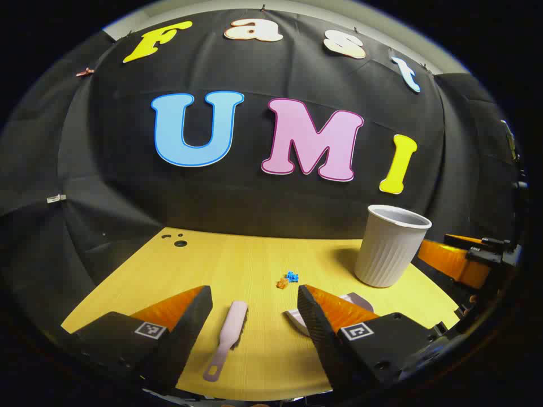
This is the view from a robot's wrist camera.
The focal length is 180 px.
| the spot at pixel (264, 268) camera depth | 21.6 in. |
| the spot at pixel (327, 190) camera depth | 25.9 in. |
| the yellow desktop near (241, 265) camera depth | 21.7 in. |
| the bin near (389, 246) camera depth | 16.2 in. |
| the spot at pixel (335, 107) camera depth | 20.4 in. |
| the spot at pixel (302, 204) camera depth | 27.0 in. |
